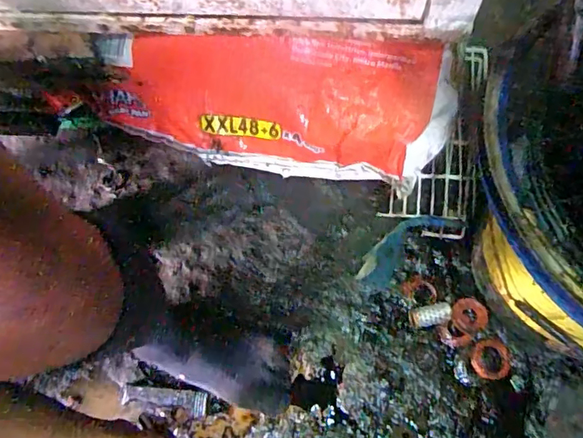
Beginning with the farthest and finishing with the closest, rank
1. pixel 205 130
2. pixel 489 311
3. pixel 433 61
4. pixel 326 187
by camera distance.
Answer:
1. pixel 326 187
2. pixel 489 311
3. pixel 205 130
4. pixel 433 61

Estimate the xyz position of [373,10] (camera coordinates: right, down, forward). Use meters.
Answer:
(0.085, -0.216, 0.520)

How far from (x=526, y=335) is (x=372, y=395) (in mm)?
225

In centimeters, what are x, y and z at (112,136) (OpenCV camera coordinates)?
(-28.0, -12.8, 78.6)

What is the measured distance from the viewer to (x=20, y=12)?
553 mm

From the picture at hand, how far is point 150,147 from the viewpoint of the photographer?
79.1 cm

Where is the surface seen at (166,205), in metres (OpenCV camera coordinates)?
(-0.191, -0.021, 0.768)

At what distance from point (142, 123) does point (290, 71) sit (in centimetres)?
21.2

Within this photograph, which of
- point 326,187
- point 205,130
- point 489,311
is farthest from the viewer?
point 326,187

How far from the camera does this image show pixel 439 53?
56.4 cm

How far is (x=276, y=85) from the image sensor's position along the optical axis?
583 mm

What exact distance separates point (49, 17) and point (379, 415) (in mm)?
628

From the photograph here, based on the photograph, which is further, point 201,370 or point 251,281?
point 251,281

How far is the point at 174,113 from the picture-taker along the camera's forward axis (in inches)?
24.06

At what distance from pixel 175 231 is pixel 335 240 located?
0.240m

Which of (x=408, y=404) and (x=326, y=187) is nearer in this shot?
(x=408, y=404)

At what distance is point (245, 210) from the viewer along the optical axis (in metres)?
0.771

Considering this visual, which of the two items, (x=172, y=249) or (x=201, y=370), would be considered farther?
(x=172, y=249)

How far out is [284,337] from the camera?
0.702 meters

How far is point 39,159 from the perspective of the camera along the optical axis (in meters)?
0.754

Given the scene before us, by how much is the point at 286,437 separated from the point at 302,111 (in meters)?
0.423

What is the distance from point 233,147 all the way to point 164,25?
164 mm

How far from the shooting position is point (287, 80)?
580 mm
